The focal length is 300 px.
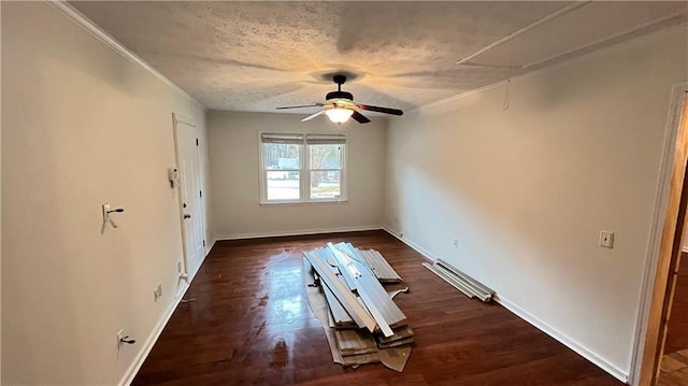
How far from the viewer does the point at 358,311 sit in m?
2.75

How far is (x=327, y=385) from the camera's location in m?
2.11

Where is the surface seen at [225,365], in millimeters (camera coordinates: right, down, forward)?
(-916, 1327, 2287)

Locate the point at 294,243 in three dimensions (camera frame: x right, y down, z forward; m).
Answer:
(-0.89, 0.90, 5.29)

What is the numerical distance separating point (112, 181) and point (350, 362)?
2.14 m

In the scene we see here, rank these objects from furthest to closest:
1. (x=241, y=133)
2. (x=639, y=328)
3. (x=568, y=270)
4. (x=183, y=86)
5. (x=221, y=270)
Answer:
(x=241, y=133) → (x=221, y=270) → (x=183, y=86) → (x=568, y=270) → (x=639, y=328)

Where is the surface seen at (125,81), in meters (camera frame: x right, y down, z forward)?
(-1.60, -0.82, 2.17)

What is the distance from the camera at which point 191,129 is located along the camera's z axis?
12.9 ft

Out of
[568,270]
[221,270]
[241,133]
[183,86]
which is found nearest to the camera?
[568,270]

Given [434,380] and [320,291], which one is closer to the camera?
[434,380]

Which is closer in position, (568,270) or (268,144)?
(568,270)

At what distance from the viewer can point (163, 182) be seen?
9.51 ft

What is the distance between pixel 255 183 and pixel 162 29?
3.86m

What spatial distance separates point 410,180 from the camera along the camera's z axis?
205 inches

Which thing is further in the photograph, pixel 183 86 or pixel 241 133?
pixel 241 133

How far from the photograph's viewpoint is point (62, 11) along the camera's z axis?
150 cm

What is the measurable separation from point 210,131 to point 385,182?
136 inches

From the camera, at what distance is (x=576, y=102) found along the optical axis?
2.40 meters

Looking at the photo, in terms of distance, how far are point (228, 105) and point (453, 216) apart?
3.69 m

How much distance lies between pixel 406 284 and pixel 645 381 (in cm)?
211

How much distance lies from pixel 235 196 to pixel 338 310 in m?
3.42

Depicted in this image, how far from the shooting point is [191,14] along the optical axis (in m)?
1.59

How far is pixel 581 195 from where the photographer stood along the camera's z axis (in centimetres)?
239
